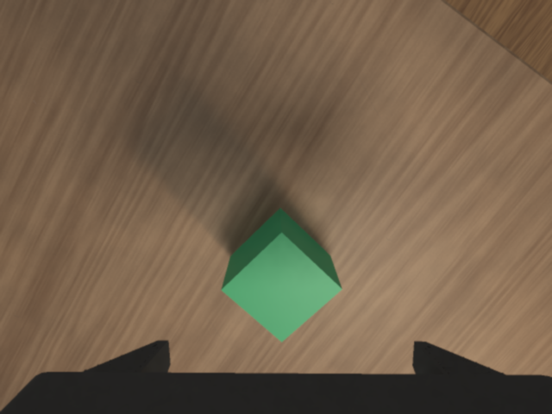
> Quick one: depth of the spot at 359,343, in centimetres? Digits only.
26.9
> dist the spot at 512,25 to the block seen at 280,276, in centimetres? Digits only.
104.0
> What depth would a depth sensor at the camera report for the spot at 533,153, in centimetres? Digits only.
23.4
> I'd like the distance from the camera to the block seen at 280,276. In centimetres, please. Digits only.
20.6
> What distance separates the spot at 162,43 from the spot at 214,29, in centimetres? Digits only.
2.9
> How far into the scene is the spot at 162,43, counting from the camera, in centimetres? Digits only.
21.6
